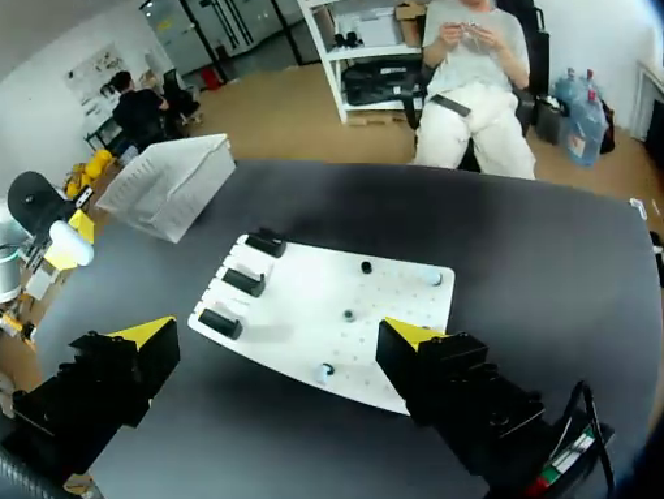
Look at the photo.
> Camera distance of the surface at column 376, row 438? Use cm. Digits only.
21.0
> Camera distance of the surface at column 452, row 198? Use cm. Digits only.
35.1
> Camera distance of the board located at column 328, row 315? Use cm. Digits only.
29.4
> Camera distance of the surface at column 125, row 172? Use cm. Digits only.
55.1
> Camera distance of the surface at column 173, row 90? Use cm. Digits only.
249.3
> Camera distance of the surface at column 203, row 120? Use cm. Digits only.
292.7
